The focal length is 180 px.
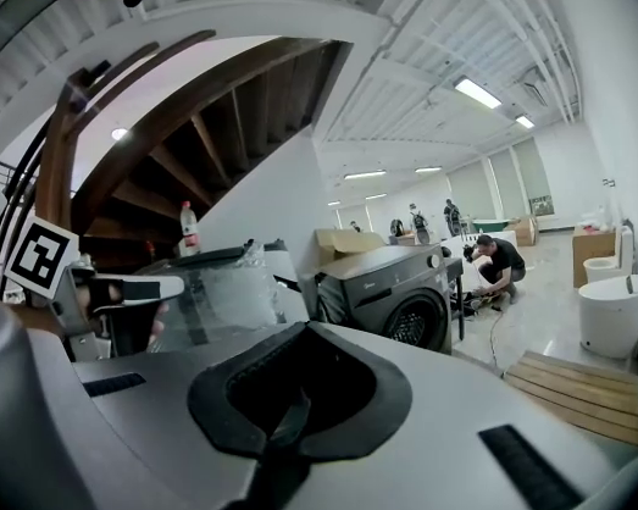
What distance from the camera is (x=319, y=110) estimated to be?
167.4 cm

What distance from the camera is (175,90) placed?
1.724 feet

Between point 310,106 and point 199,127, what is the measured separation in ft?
4.906

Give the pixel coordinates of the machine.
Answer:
[389,289]

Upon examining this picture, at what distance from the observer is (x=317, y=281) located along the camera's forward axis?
46.24 inches

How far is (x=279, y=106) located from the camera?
4.079 feet

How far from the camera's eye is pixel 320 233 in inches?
82.43

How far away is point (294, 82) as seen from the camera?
3.666ft

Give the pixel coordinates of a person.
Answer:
(500, 265)

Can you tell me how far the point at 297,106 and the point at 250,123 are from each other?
588mm

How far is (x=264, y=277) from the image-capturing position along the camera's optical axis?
2.307 ft

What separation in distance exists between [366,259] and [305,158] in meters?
1.648

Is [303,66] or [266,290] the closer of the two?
[266,290]

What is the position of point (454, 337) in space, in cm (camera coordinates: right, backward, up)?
(140.3, -163.7, -88.4)

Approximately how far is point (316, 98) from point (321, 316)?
2.132 meters

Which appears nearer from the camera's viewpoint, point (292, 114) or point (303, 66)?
point (303, 66)

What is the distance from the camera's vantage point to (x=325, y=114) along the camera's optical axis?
5.441ft

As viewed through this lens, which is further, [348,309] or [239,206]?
[239,206]

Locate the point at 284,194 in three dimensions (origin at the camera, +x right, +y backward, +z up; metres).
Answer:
(-0.384, -1.978, 0.682)
